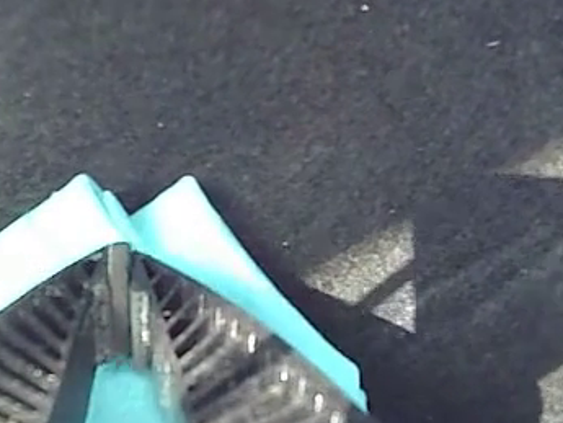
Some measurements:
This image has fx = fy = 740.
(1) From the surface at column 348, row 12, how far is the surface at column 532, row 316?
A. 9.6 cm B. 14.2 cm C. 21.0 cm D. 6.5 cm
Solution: D.
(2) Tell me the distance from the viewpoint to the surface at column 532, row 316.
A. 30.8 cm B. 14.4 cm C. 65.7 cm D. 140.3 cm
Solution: B.
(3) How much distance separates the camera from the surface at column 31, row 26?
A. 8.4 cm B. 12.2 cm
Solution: B.
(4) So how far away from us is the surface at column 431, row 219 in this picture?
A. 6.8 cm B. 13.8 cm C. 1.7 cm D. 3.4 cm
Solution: B.
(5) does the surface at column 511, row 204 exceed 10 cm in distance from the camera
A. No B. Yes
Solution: B.
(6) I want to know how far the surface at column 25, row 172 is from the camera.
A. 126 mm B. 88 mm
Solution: A.
